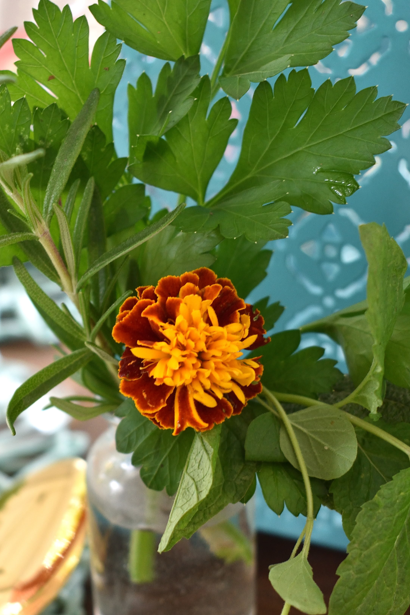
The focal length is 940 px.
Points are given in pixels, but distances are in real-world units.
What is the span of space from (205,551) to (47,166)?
0.14m

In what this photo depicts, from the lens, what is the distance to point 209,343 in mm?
232

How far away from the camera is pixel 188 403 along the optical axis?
23 centimetres

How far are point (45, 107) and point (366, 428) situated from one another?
12 cm

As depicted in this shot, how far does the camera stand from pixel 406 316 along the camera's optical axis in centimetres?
27

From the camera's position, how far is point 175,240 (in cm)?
27

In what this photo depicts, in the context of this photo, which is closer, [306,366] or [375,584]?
[375,584]

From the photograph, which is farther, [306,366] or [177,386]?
[306,366]

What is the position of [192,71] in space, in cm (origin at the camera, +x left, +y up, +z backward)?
(0, 7, -27)

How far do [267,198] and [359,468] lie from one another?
0.08 m

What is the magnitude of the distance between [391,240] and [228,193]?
0.05 m

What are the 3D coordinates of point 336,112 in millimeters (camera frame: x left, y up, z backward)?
(-36, 53, -260)

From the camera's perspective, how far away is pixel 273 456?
0.26m

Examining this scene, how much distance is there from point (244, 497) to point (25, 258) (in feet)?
0.30

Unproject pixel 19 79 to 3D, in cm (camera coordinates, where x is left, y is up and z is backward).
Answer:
(5, 6, -27)

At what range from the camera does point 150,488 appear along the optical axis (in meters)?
0.27

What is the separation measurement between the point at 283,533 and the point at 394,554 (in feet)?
0.57

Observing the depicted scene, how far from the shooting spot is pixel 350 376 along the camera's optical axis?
0.96 ft

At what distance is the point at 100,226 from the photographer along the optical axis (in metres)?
0.28

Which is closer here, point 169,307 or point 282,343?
point 169,307

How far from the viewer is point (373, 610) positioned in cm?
23
